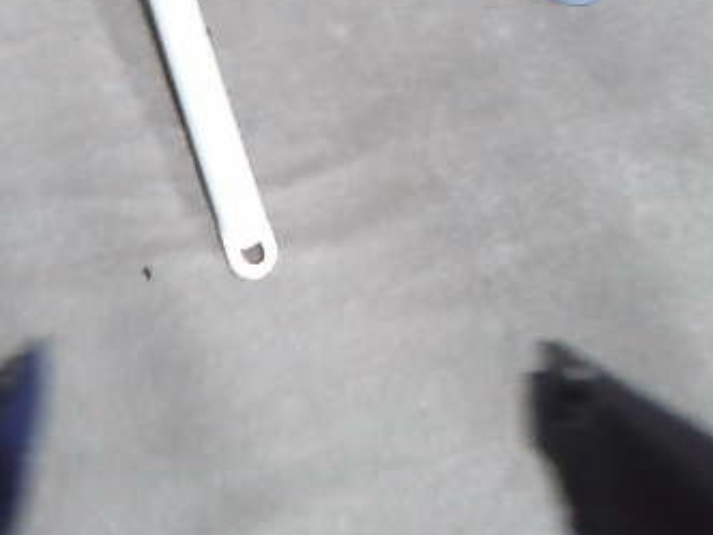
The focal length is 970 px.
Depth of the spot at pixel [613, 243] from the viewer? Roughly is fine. about 18 inches
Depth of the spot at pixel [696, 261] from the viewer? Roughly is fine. about 18 inches
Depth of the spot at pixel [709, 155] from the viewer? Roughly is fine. about 20 inches
